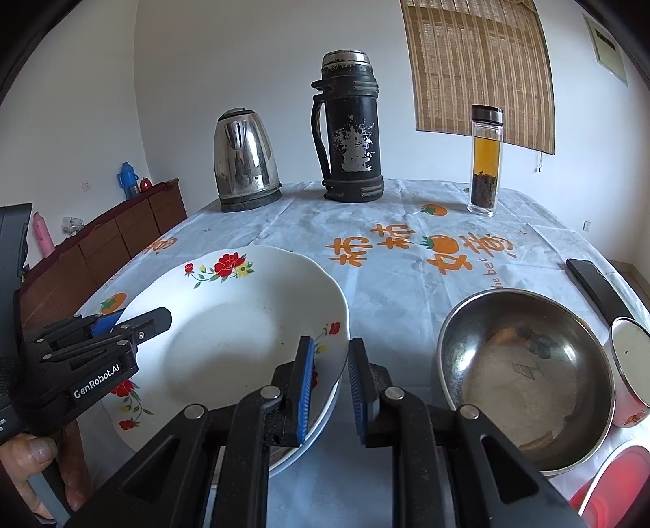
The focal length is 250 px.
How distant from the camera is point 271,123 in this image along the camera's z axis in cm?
159.0

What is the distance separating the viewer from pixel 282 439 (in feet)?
0.206

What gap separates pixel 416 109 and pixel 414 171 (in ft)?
1.556

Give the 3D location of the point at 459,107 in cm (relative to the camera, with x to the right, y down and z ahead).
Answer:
(92.7, -121.1, 125.4)

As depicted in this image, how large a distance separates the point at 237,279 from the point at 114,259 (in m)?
2.023

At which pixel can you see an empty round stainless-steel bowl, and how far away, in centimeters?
[524, 386], 11.6 centimeters

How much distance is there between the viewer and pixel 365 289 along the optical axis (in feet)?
0.850

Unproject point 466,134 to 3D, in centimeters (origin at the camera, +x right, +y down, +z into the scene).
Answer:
(99.5, -103.4, 135.3)

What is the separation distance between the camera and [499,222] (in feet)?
1.258

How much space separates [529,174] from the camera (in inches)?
51.74

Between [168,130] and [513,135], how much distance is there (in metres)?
2.954

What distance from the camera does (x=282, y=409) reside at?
7.3cm

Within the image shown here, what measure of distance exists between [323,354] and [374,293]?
0.136 m

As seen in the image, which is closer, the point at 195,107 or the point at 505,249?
the point at 505,249

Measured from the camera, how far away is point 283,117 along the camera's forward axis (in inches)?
60.95

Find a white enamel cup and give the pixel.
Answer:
(630, 365)

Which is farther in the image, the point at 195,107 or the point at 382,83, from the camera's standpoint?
the point at 195,107

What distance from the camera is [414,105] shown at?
1336mm

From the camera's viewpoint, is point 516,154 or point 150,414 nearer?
point 150,414
